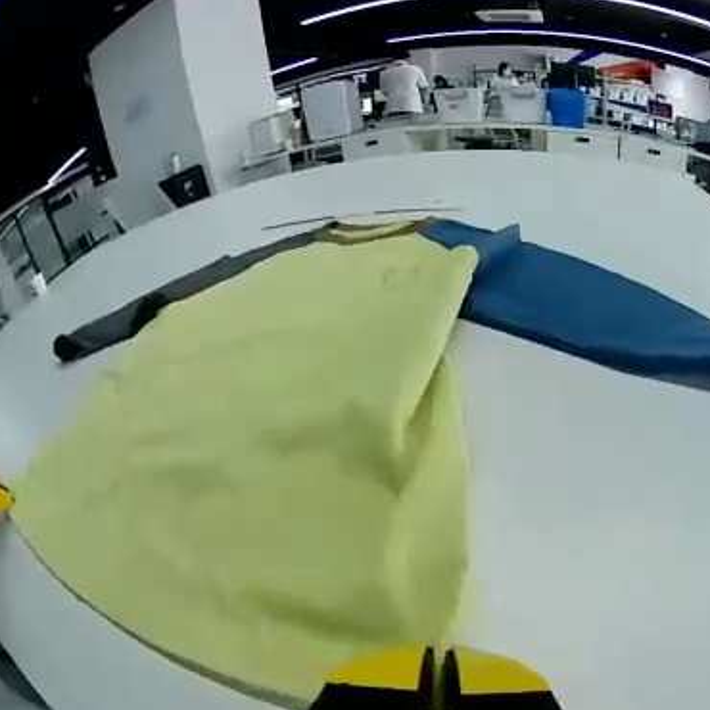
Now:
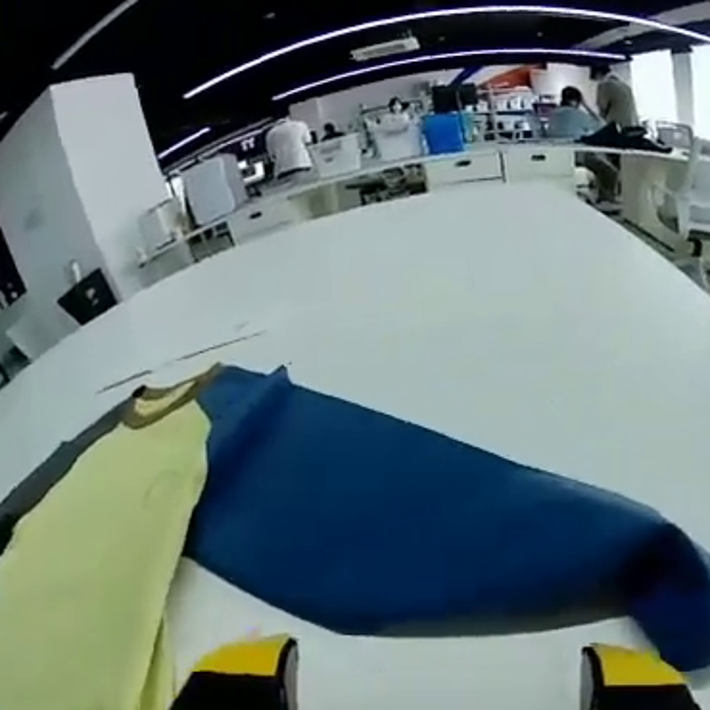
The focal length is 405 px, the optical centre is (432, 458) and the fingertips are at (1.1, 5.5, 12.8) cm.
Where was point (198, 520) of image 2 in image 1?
[471, 297]
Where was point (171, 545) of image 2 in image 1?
[450, 303]
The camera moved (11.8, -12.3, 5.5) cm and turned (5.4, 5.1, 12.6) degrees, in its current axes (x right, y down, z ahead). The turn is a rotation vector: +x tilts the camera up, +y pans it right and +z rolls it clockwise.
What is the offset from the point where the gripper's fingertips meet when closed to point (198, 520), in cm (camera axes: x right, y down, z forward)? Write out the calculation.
Match in image 1: (471, 297)
Lens distortion: too large to triangulate
Estimated depth ≈ 20.9 cm
Right of the camera ≈ -13.8 cm
Down from the camera ≈ 3.7 cm
From the fingertips = (right, down, depth) − fingertips = (-13.8, 3.7, 20.9) − (1.1, 5.5, 12.8) = (-14.9, -1.8, 8.1) cm
Would closing now pinch that exact spot? no
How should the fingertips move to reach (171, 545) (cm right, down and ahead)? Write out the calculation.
Match in image 1: (450, 303)
Lens distortion: too large to triangulate
Estimated depth ≈ 19.1 cm
Right of the camera ≈ -14.8 cm
Down from the camera ≈ 4.9 cm
From the fingertips = (right, down, depth) − fingertips = (-14.8, 4.9, 19.1) − (1.1, 5.5, 12.8) = (-15.9, -0.6, 6.3) cm
Would closing now pinch that exact spot? no
